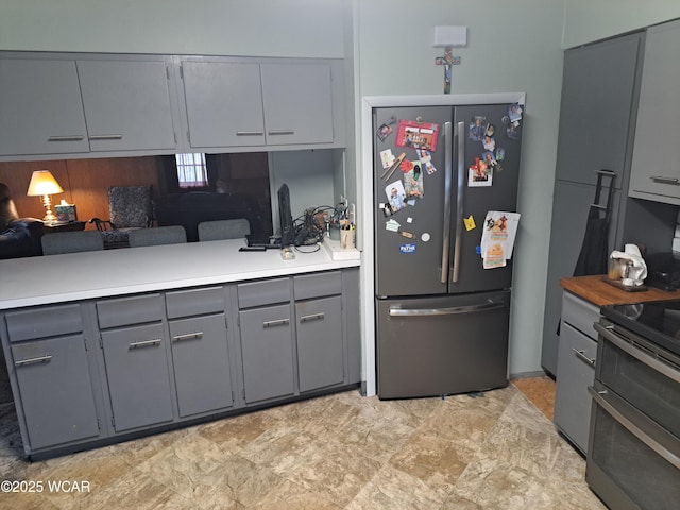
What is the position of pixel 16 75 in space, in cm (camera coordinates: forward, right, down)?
(256, -169, -94)

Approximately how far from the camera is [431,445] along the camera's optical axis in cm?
264

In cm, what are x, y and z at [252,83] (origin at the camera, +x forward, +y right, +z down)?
(287, -51, -101)

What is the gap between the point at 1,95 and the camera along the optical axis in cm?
256

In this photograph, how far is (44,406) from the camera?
250 cm

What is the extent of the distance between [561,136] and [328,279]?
1.61 meters

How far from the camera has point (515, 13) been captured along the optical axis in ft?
8.78

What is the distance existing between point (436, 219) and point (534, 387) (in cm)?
135

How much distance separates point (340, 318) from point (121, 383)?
126 cm

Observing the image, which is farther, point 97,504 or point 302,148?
point 302,148

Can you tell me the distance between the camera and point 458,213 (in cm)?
271

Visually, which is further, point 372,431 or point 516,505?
point 372,431

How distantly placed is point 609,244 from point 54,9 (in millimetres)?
3143

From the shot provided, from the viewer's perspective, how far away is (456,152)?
2648 mm

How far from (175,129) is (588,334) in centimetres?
244

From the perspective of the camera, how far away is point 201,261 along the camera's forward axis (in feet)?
9.51

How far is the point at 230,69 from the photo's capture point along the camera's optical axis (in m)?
2.82

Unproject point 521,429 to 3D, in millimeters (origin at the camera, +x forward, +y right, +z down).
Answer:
(2744, 1016, 980)

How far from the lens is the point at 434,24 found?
2.61 meters

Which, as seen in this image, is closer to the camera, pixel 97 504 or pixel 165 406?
pixel 97 504

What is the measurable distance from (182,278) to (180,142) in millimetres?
823
